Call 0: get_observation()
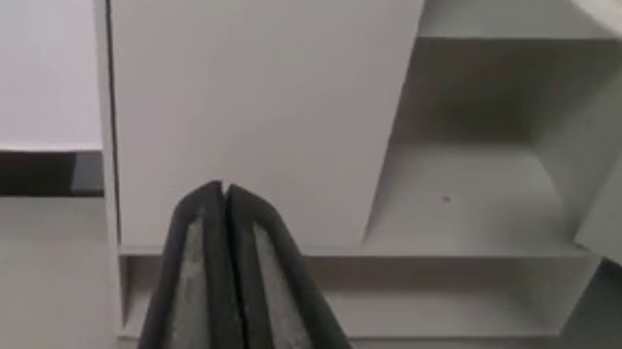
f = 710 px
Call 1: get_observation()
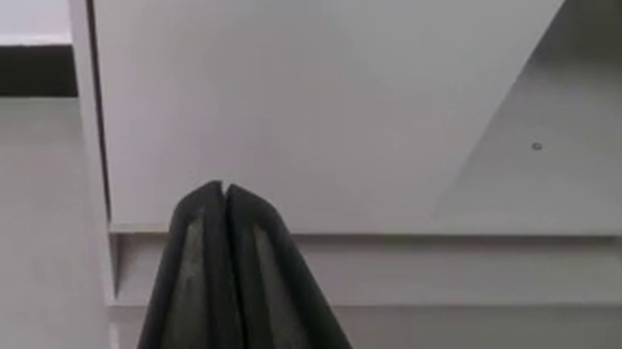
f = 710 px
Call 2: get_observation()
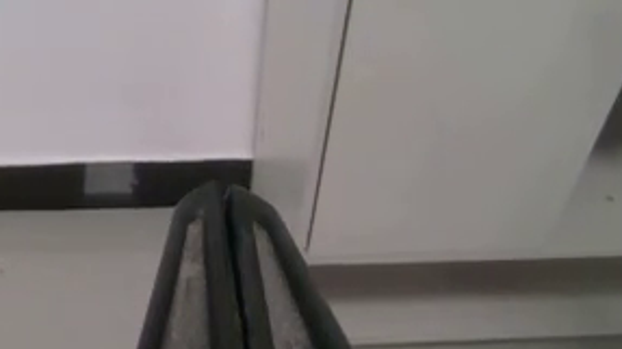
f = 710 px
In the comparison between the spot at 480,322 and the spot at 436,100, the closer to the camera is the spot at 436,100.
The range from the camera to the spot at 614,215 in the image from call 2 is 88.1 centimeters.
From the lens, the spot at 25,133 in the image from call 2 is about 89.2 centimeters away.
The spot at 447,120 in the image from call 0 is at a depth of 98.0 centimeters.
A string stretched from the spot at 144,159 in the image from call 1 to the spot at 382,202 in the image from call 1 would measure 19.2 centimeters.
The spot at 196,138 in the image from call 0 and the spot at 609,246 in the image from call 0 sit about 45.6 centimeters from each other.
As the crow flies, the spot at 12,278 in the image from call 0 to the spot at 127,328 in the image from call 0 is 18.0 centimeters.
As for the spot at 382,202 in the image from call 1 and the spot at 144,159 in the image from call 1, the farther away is the spot at 382,202 in the image from call 1.
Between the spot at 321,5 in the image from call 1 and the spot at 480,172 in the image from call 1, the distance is 28.7 centimeters.
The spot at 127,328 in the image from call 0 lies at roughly 78.8 centimeters from the camera.
